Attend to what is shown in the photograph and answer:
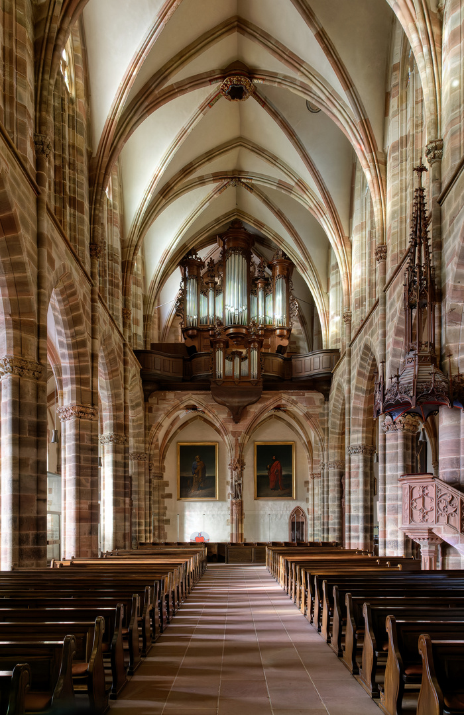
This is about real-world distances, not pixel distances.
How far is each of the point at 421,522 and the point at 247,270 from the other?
18.8 meters

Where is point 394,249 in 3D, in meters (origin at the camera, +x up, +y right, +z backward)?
(2.64, 3.97, -17.38)

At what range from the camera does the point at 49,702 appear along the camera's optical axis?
4.53 m

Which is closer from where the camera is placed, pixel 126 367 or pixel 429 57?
pixel 429 57

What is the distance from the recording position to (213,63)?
2094cm

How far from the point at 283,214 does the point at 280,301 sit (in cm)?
352

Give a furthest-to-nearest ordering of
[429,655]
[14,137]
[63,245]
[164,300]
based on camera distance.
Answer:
[164,300]
[63,245]
[14,137]
[429,655]

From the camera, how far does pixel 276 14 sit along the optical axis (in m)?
18.6

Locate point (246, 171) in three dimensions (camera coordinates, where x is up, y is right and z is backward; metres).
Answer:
(7.19, 0.55, -27.55)

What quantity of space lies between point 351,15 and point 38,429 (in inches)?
493

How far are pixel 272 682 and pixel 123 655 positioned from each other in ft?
4.70

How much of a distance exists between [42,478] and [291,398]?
693 inches

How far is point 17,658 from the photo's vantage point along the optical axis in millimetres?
4516

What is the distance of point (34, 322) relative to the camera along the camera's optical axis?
40.8 feet

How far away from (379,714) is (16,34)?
11841mm

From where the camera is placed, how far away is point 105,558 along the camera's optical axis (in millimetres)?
15039

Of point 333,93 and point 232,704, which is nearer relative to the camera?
point 232,704

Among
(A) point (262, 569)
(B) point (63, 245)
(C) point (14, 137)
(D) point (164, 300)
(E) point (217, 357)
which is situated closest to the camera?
(C) point (14, 137)

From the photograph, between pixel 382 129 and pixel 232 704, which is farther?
pixel 382 129

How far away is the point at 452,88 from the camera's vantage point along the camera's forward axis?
12.6 m

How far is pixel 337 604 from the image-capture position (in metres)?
7.38

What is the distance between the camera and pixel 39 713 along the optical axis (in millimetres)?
4383

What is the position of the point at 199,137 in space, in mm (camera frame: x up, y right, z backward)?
(7554, -1125, -24422)
